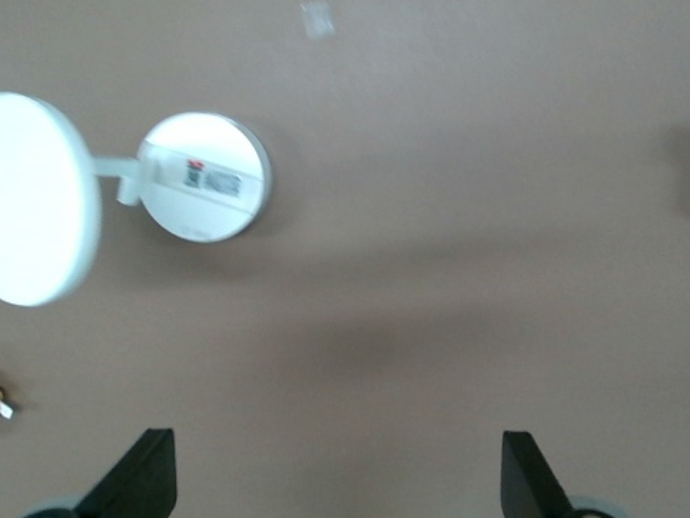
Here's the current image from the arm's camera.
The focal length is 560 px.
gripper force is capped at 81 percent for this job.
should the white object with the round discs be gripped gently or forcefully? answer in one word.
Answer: gently
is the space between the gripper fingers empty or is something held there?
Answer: empty, nothing held
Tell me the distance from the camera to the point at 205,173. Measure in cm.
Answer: 51.2 cm
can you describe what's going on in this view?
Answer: a white object with two round discs joined by a short arm is at the left on a plain brownish-grey surface, and one disc has a printed label. two dark gripper fingers poke in from the bottom, and there's a small pale patch that looks like tape near the top. soft shadows fall across the otherwise mostly empty surface.
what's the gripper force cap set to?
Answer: 81 percent
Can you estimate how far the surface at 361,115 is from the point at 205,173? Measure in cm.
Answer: 15.4 cm
